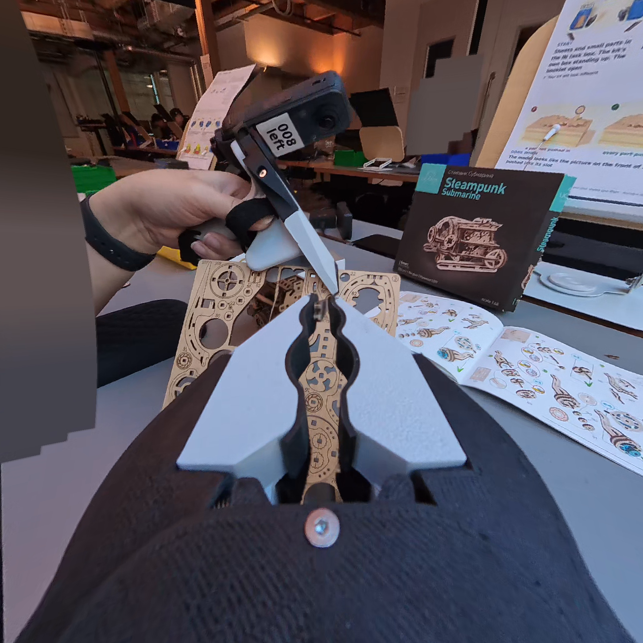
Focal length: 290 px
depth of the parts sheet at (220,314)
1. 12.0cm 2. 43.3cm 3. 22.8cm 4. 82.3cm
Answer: 3
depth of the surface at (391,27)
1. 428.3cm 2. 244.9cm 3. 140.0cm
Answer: 1
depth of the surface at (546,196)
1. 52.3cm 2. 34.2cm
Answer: 2
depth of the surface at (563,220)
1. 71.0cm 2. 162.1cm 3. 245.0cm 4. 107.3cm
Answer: 4
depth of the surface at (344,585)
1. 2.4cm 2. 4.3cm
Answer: 2
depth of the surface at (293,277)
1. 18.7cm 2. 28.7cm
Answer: 2
